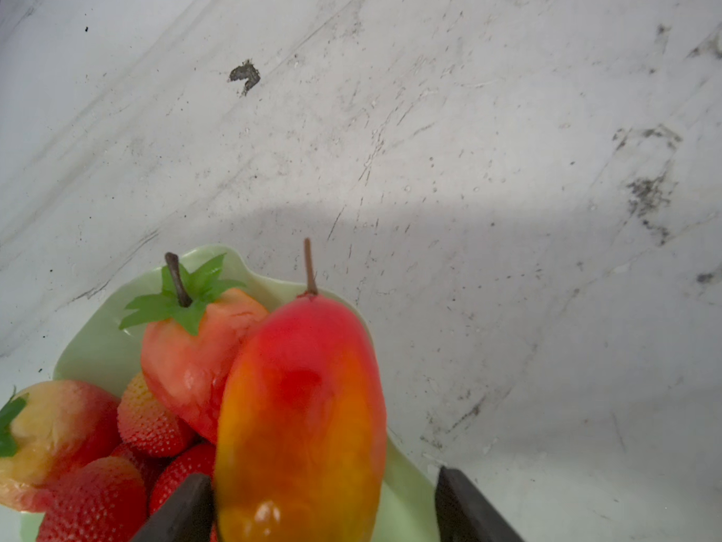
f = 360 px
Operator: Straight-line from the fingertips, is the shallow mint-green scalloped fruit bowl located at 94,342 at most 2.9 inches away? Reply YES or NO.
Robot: NO.
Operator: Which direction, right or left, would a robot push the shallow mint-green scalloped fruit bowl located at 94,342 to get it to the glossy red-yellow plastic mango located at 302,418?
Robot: Right.
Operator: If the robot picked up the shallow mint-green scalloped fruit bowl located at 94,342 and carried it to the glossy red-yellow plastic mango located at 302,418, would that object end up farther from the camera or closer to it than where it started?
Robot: Closer.
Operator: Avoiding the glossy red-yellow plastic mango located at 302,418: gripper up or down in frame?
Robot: Down.
